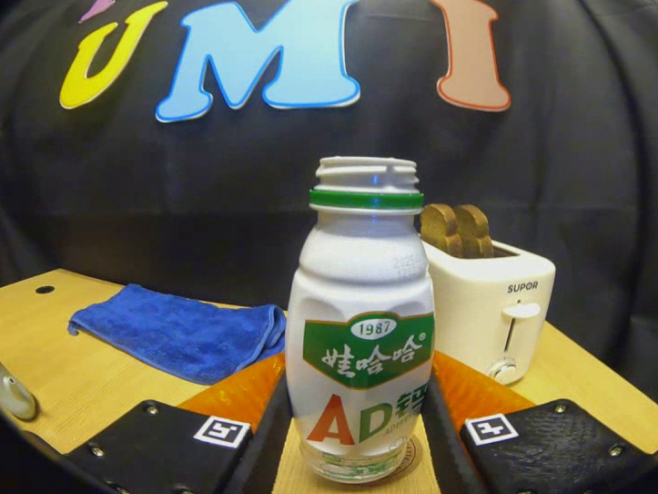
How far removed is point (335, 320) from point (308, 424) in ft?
0.222

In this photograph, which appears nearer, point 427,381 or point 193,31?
point 427,381

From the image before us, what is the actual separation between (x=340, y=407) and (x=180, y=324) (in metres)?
0.353

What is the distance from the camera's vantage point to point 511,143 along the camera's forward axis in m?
0.381

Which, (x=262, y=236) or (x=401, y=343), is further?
(x=262, y=236)

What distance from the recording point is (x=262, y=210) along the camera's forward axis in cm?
43.1

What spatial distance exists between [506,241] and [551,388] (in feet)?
0.933

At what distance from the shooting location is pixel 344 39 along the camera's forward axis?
353 millimetres

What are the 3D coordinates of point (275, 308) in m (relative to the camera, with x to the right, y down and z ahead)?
(-0.077, 0.100, 0.405)

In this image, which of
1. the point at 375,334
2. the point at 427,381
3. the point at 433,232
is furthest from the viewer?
the point at 433,232

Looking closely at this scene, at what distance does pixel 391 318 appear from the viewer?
79mm

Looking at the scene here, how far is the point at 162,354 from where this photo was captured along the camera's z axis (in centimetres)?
30.0

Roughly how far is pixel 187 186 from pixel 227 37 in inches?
11.88

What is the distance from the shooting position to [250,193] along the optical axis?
0.425 metres

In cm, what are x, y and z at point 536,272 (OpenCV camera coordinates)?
(17.5, 2.9, 20.3)

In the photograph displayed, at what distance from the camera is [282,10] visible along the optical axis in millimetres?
339

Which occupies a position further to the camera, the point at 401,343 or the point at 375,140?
the point at 375,140

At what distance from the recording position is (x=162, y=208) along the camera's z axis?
44.1 cm

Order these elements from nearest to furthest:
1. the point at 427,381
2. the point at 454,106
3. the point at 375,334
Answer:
the point at 375,334
the point at 427,381
the point at 454,106

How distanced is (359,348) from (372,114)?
398 millimetres

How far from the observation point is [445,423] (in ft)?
0.249

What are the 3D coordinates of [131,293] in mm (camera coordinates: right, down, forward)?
(-357, 103, 434)

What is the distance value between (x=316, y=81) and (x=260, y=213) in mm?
244
